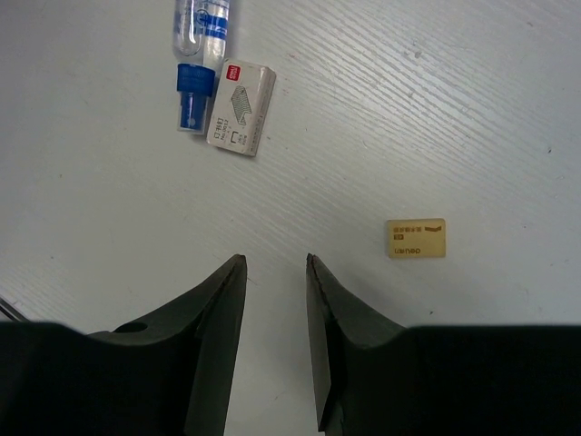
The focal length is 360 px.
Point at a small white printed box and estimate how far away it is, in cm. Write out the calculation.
Pixel: (241, 107)
Endpoints: (229, 149), (251, 63)
Apparent size = sqrt((251 - 229)^2 + (149 - 63)^2) = 89 px
True size: about 5.3 cm
Distance = focal length * true size / apparent size = 360 * 5.3 / 89 = 21.4 cm
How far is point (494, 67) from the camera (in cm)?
19.5
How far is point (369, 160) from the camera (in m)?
0.219
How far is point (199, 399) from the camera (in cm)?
7.8
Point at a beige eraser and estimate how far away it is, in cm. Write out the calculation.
Pixel: (417, 237)
Endpoints: (387, 239), (446, 237)
Apparent size = sqrt((446 - 387)^2 + (239 - 237)^2) = 59 px
True size: about 3.3 cm
Distance = focal length * true size / apparent size = 360 * 3.3 / 59 = 20.1 cm
